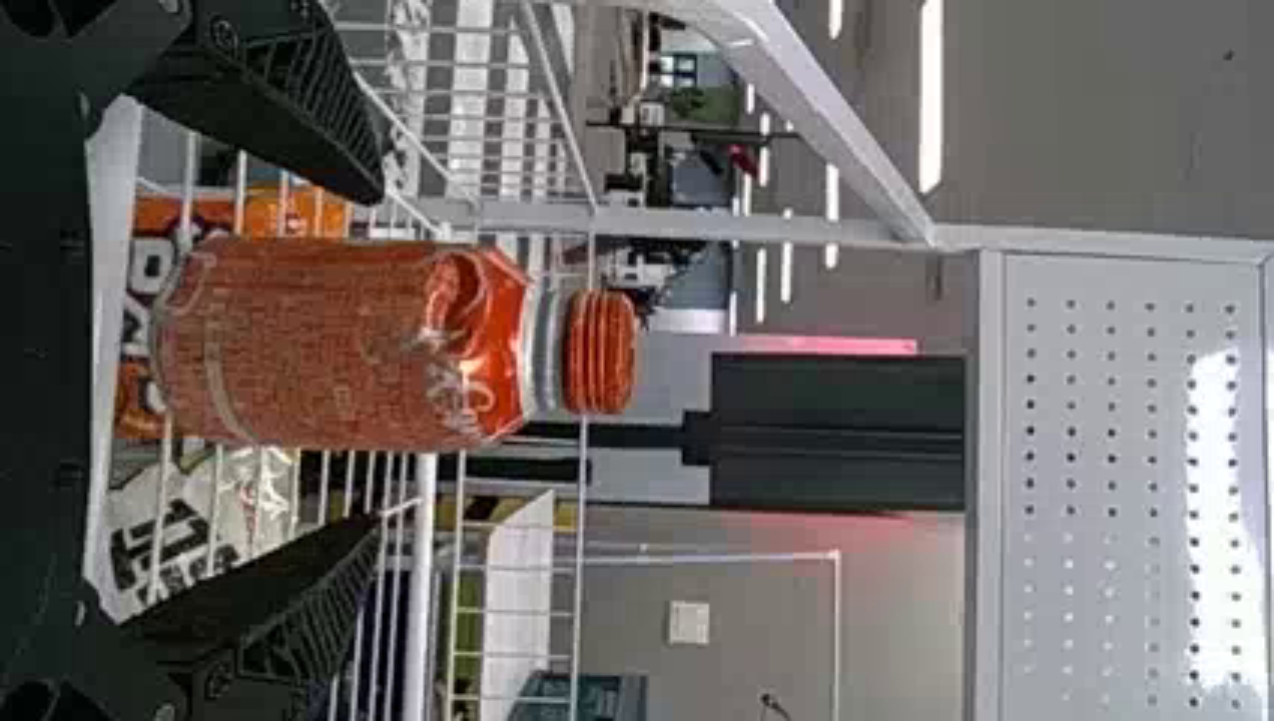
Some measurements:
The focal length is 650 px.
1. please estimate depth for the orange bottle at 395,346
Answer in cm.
The z-distance from the camera to the orange bottle at 395,346 is 17.1 centimetres.
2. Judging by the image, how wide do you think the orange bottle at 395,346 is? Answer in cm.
In reality, the orange bottle at 395,346 is 5.8 centimetres wide.
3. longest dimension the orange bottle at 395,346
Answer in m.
The true length of the orange bottle at 395,346, not its pixel size, is 0.128 metres.
